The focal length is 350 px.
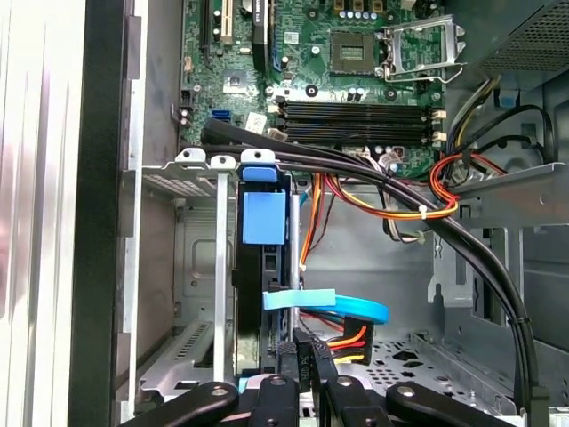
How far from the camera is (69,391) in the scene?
154 mm

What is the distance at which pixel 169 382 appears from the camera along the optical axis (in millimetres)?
183

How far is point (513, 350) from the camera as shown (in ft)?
0.76

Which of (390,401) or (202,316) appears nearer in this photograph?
(390,401)

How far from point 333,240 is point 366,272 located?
0.04 meters

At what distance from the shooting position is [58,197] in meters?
0.33

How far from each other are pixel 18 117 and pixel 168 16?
0.598ft

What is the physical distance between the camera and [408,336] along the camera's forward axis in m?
0.33

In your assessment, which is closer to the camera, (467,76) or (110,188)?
(110,188)

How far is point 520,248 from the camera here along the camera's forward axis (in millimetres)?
225

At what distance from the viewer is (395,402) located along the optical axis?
0.353 ft

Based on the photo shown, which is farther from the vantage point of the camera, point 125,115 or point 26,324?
point 26,324

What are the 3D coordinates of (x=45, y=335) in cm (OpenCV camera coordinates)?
(-22.3, 11.1, 32.5)

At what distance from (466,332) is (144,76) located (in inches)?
11.80

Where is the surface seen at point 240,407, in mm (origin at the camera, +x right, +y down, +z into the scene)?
(-13, 57, 105)

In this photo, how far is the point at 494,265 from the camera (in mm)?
215

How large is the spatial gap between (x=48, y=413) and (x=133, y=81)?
0.32 metres
